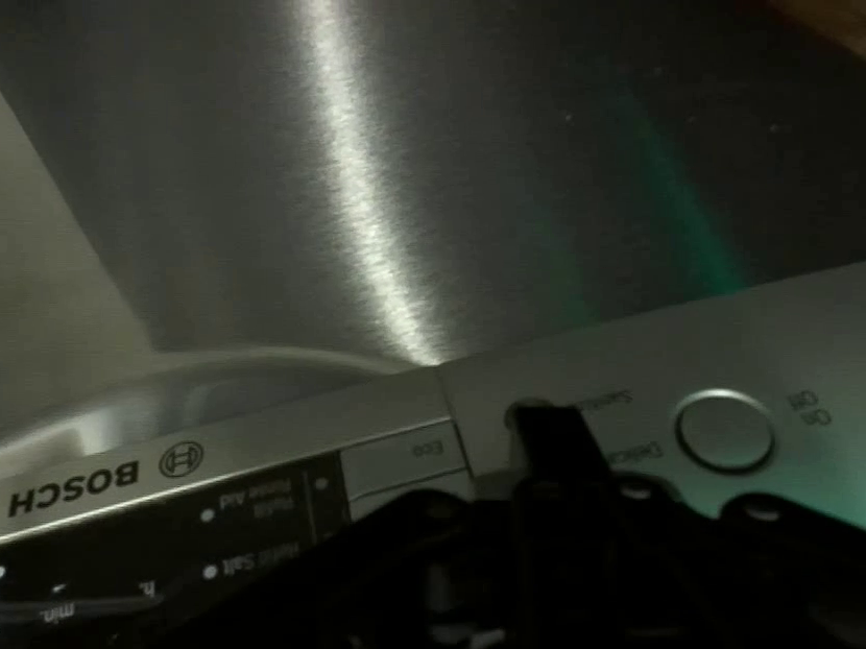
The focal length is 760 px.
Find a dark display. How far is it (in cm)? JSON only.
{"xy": [17, 614], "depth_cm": 17.5}
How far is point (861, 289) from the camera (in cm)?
19.3
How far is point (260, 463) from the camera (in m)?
0.19
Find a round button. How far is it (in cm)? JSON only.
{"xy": [726, 436], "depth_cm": 17.0}
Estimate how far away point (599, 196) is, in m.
0.27
